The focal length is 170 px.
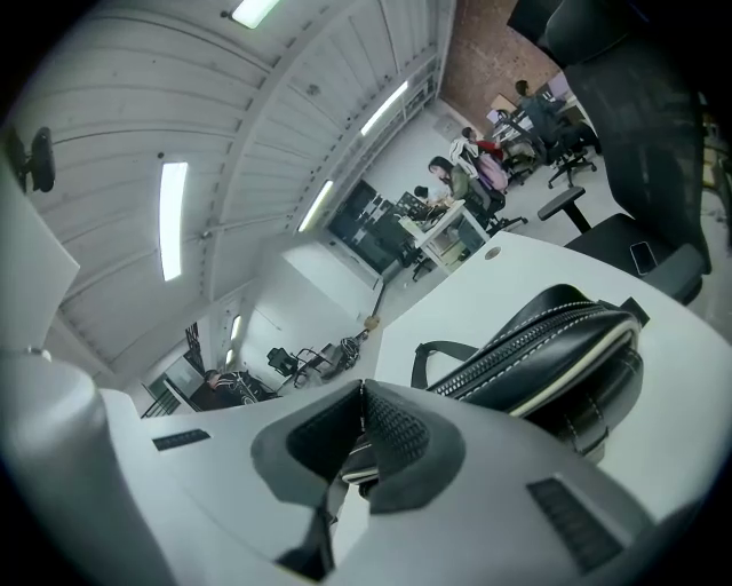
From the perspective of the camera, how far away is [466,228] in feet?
5.137

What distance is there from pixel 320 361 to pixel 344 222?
3.563 meters

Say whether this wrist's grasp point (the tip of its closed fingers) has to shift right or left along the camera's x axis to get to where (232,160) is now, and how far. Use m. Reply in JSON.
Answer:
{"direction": "left", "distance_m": 1.321}

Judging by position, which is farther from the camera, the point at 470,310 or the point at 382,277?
the point at 382,277

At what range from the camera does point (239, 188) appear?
1.715m

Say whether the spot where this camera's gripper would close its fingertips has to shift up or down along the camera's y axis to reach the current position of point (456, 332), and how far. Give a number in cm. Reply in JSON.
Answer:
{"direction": "down", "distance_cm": 3.1}

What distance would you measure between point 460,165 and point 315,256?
10.636ft

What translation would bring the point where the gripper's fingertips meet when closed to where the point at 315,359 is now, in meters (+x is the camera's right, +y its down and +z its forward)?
(-0.903, 1.091, 2.899)

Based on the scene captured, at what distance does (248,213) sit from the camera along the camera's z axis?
2231 millimetres

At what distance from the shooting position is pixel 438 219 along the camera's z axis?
4.818ft

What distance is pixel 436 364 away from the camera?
35.7 centimetres

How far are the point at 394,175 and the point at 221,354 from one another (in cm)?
714.7

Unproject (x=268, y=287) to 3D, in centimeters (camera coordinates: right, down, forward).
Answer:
(-215.0, -21.4, 356.2)

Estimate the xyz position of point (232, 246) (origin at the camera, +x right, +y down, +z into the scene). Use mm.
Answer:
(-2175, -838, 2391)

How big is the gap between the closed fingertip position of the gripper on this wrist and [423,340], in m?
0.411

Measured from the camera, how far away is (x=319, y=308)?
3452 millimetres

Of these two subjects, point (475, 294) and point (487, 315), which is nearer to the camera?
point (487, 315)

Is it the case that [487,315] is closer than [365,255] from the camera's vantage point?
Yes

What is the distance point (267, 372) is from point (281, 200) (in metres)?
5.127

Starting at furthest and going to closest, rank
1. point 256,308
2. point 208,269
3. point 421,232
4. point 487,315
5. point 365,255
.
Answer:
point 365,255
point 256,308
point 208,269
point 421,232
point 487,315

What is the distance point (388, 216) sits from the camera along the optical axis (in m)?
4.176

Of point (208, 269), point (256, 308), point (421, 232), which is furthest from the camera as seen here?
point (256, 308)

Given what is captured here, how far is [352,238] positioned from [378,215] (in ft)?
3.080

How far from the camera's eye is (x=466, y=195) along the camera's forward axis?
1.449 m

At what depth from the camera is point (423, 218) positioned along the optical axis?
59.72 inches

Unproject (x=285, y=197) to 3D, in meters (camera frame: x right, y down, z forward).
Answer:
(-1.424, -1.793, 2.696)

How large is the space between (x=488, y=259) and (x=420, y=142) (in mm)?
4473
